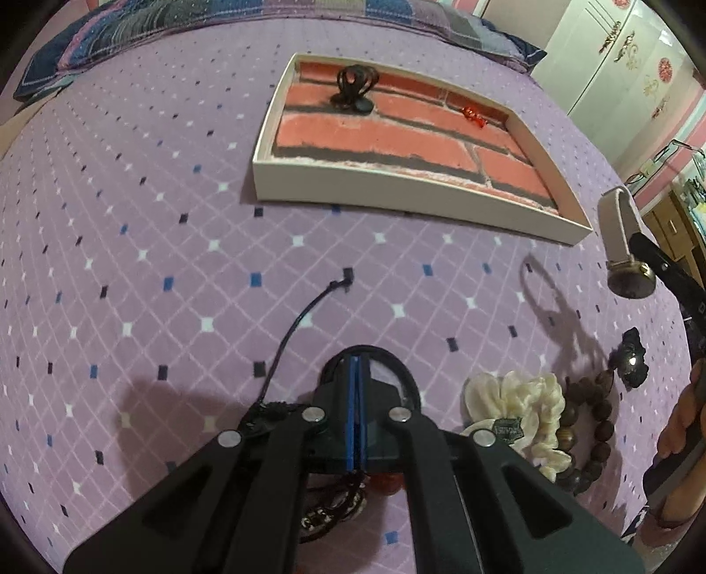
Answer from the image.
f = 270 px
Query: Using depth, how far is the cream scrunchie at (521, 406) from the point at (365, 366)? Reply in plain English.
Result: About 9.1 cm apart.
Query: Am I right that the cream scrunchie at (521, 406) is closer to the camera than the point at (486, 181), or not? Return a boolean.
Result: True
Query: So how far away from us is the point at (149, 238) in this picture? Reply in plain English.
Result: Approximately 14.1 cm.
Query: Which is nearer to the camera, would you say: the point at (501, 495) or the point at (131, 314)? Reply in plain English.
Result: The point at (501, 495) is nearer.
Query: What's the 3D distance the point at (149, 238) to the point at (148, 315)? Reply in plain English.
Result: Roughly 5.6 cm.
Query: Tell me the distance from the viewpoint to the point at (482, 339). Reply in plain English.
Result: 15.6 cm, roughly.
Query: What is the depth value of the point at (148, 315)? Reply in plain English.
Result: I'd say 12.1 cm.
